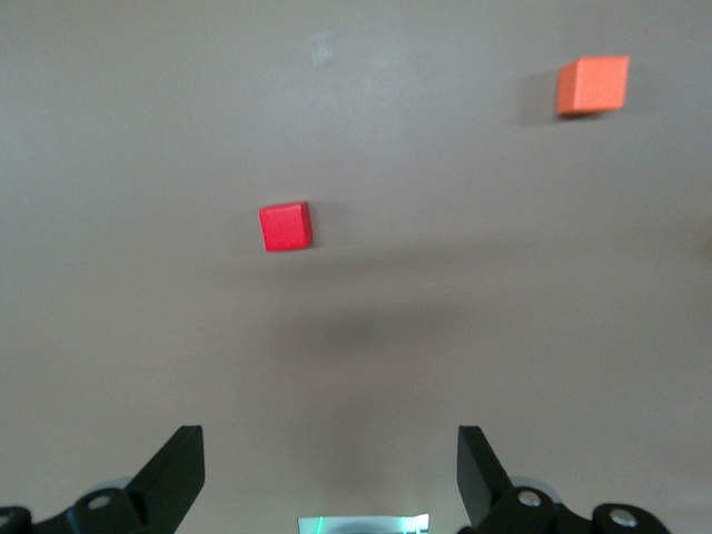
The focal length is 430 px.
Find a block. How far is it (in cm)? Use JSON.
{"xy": [592, 83], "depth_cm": 43.8}
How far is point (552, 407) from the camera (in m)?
0.58
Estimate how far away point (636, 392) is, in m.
0.57
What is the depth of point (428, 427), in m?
0.59
